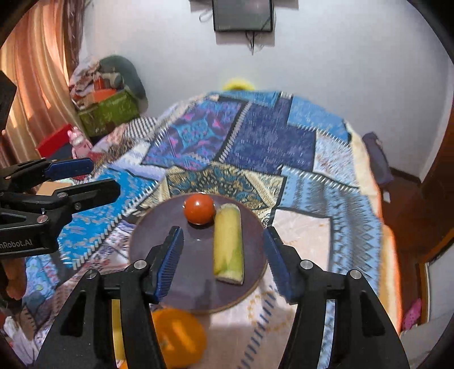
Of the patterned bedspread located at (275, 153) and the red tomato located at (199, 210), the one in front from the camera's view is the red tomato.
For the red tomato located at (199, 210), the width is 4.6 centimetres.
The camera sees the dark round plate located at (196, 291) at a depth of 18.7 centimetres.
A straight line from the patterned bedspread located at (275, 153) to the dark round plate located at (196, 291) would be 32.8 centimetres long.
